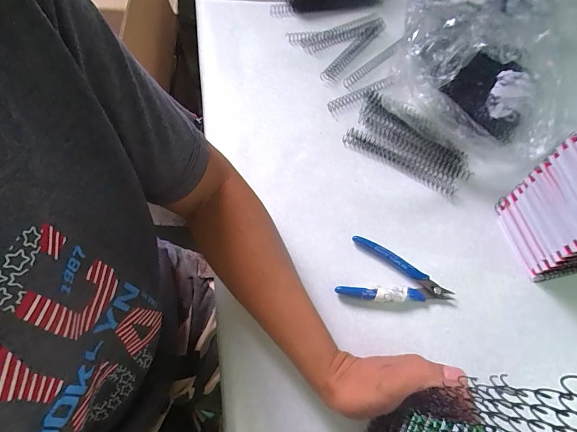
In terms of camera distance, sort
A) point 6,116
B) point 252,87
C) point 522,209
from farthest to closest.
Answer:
1. point 252,87
2. point 522,209
3. point 6,116

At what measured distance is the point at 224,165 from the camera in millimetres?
319

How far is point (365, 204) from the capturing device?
0.41m

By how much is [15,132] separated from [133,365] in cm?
23.0

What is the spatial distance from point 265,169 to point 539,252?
1.066 feet

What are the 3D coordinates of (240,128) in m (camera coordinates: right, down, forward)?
(-0.064, -0.117, 0.446)

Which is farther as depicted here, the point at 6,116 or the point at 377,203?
the point at 377,203

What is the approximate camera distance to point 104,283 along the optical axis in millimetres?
236

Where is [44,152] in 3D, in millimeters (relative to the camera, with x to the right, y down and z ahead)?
(-132, -34, 180)

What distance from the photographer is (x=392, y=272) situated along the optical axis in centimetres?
37.0

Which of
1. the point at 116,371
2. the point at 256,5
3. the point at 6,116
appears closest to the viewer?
the point at 6,116

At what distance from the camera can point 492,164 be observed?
42.3 centimetres

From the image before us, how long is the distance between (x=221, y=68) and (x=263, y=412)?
0.47m

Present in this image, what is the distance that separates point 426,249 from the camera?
0.39 metres

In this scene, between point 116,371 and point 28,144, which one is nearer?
point 28,144

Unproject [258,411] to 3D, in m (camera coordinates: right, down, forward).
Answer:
(-0.028, 0.179, 0.305)

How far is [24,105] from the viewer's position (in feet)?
0.55

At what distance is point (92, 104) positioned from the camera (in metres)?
0.19

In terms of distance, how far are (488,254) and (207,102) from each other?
1.362 feet

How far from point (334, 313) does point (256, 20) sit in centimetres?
47.3

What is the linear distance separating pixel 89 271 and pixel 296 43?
0.45m

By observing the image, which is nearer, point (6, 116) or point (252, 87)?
point (6, 116)

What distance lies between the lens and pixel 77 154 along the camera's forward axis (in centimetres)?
19.8
